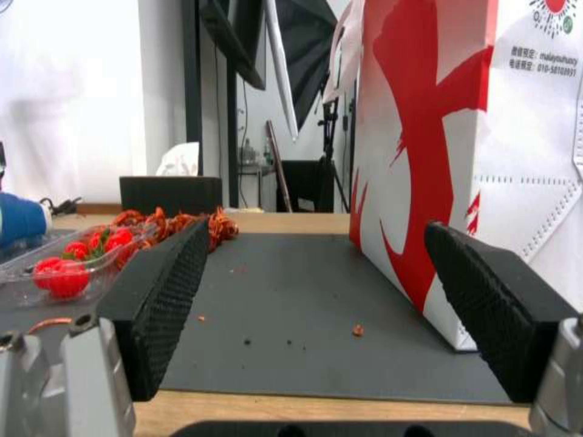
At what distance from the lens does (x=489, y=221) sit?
20.3 cm

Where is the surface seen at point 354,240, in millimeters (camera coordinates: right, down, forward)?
(93, 24, 447)

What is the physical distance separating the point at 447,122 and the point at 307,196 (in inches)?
100.99

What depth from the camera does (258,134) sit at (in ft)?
9.068

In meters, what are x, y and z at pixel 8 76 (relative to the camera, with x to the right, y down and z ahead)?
(-0.780, -0.293, 0.796)

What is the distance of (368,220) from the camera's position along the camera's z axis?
0.381m

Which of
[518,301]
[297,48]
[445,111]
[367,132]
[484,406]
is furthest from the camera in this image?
[297,48]

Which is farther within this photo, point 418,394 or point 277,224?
point 277,224

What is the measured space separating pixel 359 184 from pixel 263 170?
168.3cm

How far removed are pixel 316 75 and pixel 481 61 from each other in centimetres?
123.5

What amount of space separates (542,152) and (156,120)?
0.911 m

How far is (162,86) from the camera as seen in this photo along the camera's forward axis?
2.955 feet

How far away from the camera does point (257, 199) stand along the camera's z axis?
77.37 inches

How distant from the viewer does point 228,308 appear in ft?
0.917

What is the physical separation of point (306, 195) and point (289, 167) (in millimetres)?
261

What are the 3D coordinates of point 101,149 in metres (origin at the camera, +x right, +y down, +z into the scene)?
(-0.512, -0.140, 0.776)

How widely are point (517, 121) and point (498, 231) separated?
0.058m

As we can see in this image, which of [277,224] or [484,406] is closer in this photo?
[484,406]

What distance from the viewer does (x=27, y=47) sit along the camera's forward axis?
78.7 cm

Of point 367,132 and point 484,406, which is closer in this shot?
point 484,406

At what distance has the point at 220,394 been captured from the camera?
0.172 m

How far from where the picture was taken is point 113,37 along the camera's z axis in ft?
2.562

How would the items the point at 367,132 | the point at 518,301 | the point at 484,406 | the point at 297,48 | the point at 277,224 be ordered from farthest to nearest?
the point at 297,48 → the point at 277,224 → the point at 367,132 → the point at 484,406 → the point at 518,301
